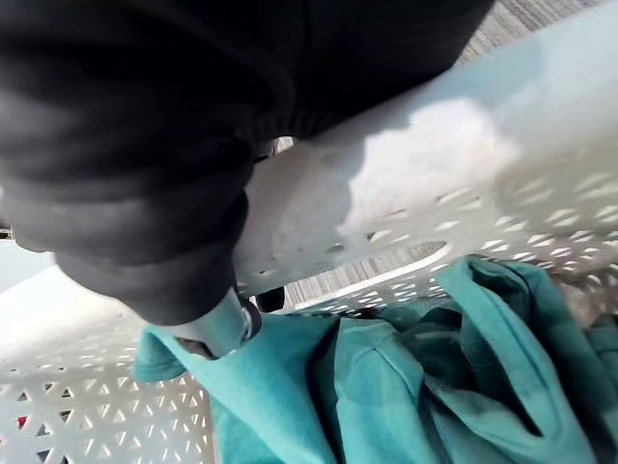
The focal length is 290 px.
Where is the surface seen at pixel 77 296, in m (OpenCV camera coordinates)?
(-0.076, 0.018, 0.099)

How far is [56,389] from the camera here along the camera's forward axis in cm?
17.1

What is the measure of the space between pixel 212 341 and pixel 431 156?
0.257 ft

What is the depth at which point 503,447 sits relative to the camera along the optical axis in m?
0.114

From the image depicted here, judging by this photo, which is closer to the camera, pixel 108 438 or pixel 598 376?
pixel 598 376

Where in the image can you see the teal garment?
(435, 378)

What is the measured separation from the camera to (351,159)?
2.78 inches

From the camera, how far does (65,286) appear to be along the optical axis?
0.330 feet

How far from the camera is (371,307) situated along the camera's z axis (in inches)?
7.13

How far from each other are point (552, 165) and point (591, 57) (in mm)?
23

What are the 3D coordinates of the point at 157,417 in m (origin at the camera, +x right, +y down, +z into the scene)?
(-0.103, 0.124, 0.210)

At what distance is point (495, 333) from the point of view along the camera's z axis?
0.403 feet

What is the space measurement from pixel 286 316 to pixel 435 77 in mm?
126

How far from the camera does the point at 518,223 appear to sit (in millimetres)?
102

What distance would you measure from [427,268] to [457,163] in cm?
7.6

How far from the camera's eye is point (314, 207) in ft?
0.253

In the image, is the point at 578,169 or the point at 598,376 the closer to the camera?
the point at 578,169
